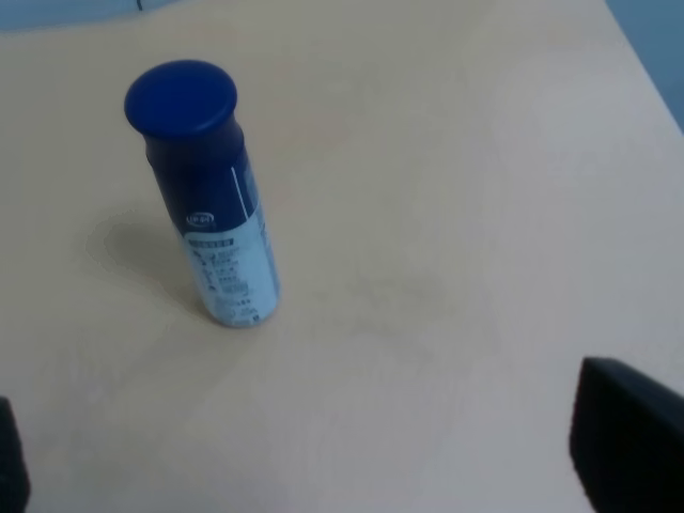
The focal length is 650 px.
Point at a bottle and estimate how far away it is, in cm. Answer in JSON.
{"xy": [182, 104], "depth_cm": 28.0}
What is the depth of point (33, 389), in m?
0.403
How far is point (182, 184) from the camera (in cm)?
29.6
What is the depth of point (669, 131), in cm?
51.3
